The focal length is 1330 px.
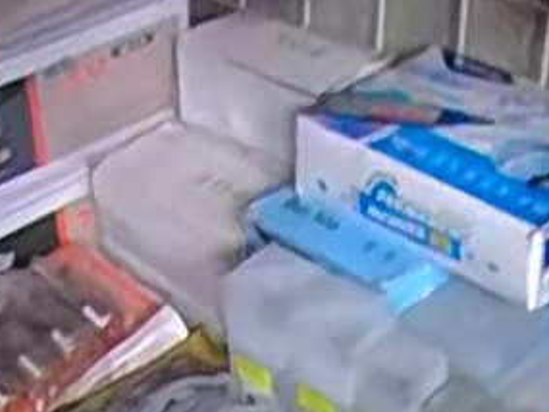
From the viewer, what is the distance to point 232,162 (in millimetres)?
706

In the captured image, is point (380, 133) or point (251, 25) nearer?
point (380, 133)

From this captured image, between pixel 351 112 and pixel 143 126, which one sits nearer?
pixel 351 112

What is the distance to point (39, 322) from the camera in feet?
2.122

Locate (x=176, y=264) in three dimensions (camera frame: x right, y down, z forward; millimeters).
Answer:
(-52, 31, 707)

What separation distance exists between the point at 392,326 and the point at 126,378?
155 mm

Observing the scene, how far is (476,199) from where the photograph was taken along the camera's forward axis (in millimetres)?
558

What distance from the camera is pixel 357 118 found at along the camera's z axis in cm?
62.3

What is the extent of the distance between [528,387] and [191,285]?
0.204m

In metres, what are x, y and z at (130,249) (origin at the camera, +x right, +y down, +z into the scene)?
(-0.080, 0.024, 0.736)

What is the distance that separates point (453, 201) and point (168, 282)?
0.637 feet

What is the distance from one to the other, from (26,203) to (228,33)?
13.9 centimetres

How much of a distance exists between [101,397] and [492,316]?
190 mm

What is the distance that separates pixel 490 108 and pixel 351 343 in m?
0.139

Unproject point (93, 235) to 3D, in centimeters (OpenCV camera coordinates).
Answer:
(-9.9, 1.6, 72.6)

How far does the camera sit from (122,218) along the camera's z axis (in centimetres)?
72.2

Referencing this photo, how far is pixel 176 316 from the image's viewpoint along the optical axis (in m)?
0.660

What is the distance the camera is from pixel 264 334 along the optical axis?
1.874 feet

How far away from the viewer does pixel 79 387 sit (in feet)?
2.059

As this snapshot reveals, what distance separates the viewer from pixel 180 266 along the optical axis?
70.5 cm
